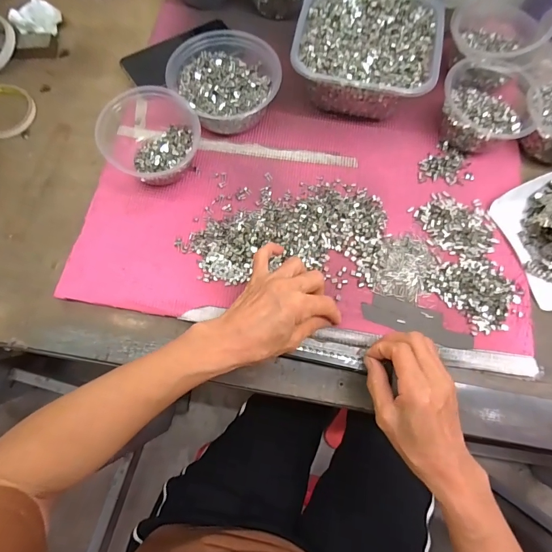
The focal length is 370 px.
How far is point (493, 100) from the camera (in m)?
0.436
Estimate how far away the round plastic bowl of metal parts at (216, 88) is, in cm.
46.8
